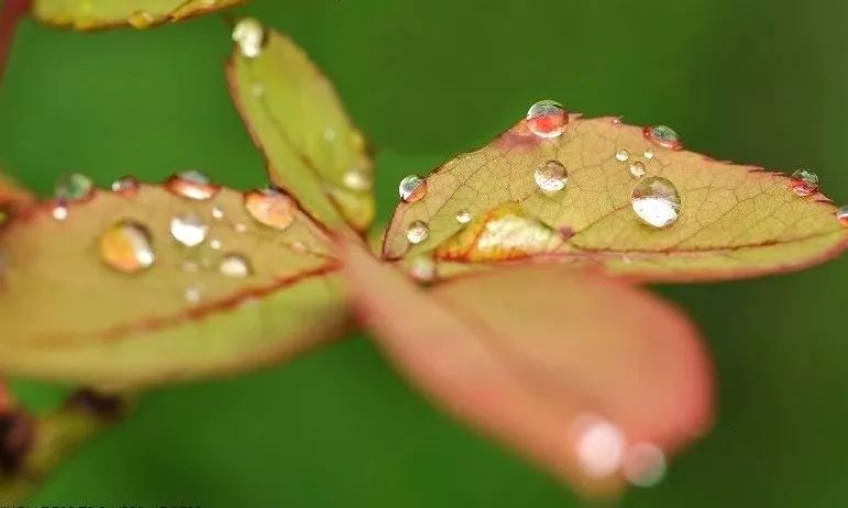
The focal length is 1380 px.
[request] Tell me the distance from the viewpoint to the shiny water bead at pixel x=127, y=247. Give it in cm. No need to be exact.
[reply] 10 cm.
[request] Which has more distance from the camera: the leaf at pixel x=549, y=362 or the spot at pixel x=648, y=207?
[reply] The spot at pixel x=648, y=207.
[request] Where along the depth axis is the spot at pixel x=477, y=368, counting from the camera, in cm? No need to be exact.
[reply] 8 cm.
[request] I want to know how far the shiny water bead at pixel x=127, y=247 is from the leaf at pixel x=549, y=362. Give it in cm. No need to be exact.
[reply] 3 cm.
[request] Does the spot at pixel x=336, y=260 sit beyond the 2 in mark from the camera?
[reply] Yes.
